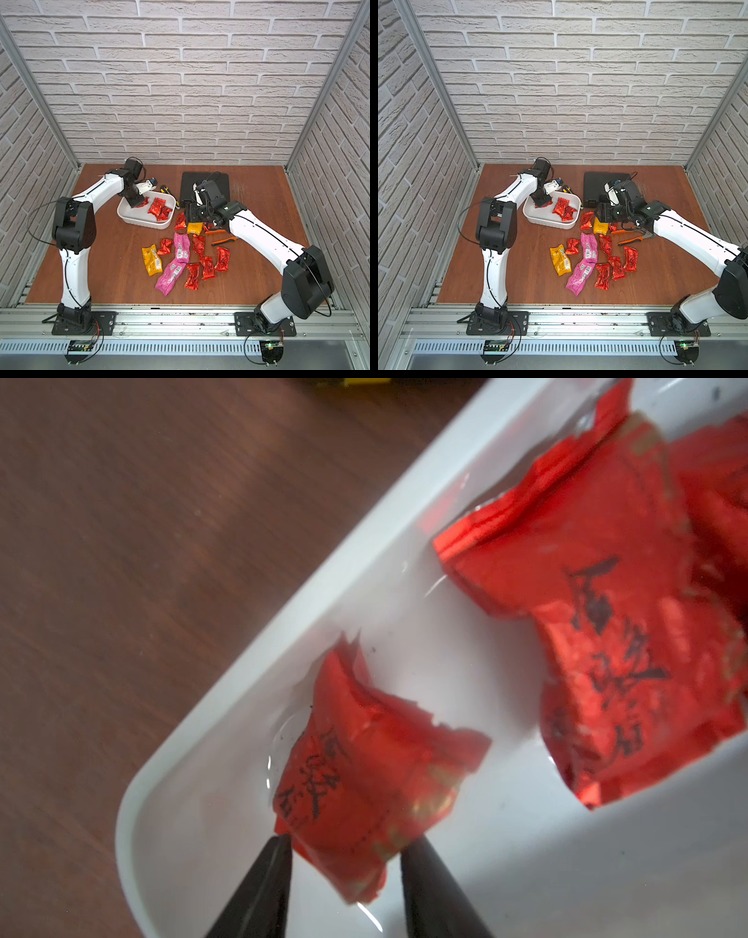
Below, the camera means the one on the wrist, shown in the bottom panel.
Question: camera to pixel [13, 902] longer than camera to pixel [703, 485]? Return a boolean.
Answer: true

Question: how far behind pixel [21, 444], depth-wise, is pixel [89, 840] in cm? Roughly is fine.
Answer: approximately 6 centimeters

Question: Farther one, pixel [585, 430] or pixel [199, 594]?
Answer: pixel [199, 594]

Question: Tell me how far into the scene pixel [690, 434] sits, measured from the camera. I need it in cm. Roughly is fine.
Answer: approximately 9 centimeters

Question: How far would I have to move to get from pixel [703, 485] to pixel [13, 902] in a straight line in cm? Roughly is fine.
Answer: approximately 47 centimeters

